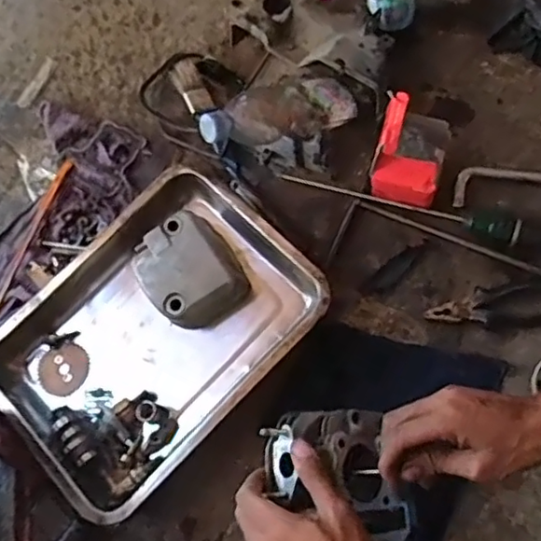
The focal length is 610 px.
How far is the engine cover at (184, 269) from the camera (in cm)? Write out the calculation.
Edge pixels: (155, 227), (223, 319)
Physical size ≈ 13.5 cm
Size in pixels = √((223 − 155)² + (319 − 227)²) = 114 px
Depth = focal length × physical size / size in pixels = 610 × 13.5 / 114 = 72.2 cm
